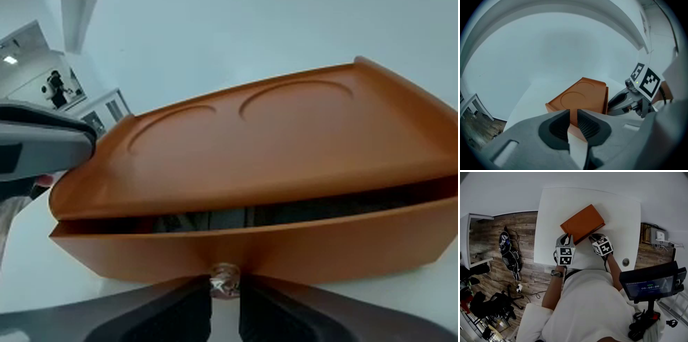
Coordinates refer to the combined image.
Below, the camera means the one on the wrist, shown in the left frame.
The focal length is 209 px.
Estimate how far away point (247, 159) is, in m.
0.10
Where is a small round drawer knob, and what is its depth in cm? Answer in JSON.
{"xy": [224, 279], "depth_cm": 8.7}
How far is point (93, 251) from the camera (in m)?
0.11
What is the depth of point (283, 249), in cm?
8.2
